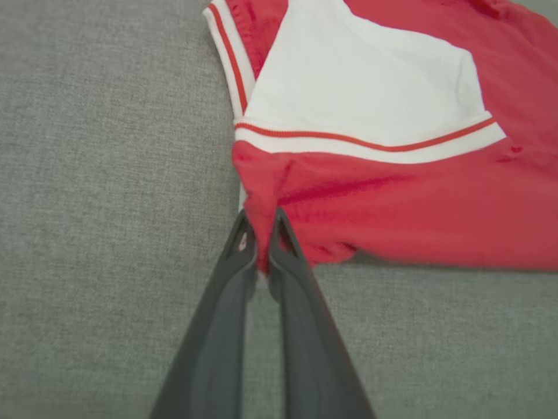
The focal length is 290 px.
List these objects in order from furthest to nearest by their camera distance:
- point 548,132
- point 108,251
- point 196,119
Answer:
point 548,132, point 196,119, point 108,251

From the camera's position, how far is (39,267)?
0.102 metres

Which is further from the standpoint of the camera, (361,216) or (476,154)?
(476,154)

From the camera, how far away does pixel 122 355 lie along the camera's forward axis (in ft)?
0.346

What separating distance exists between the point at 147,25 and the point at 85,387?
0.567 feet

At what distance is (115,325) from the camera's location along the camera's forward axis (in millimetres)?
107

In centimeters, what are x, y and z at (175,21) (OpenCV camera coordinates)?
(-5.7, -10.5, 14.8)

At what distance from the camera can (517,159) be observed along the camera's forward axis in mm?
184

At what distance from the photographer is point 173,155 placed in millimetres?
127

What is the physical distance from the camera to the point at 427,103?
0.173 m

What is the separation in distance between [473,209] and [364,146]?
0.240 ft

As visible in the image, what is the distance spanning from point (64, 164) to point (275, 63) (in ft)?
0.368

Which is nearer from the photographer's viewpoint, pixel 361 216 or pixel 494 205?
pixel 361 216

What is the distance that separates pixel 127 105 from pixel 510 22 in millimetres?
301

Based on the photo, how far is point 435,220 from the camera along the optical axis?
15.5 centimetres

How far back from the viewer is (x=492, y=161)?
0.177 metres

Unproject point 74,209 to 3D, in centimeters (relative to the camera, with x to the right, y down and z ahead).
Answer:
(-8.5, 0.0, 11.0)

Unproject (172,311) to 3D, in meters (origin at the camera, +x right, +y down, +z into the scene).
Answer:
(-0.044, 0.042, 0.114)

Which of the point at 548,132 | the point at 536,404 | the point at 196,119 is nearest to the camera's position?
the point at 196,119

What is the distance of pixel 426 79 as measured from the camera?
0.177 m

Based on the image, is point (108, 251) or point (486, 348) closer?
point (108, 251)

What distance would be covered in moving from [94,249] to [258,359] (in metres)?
0.083

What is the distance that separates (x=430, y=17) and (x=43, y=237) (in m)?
0.274
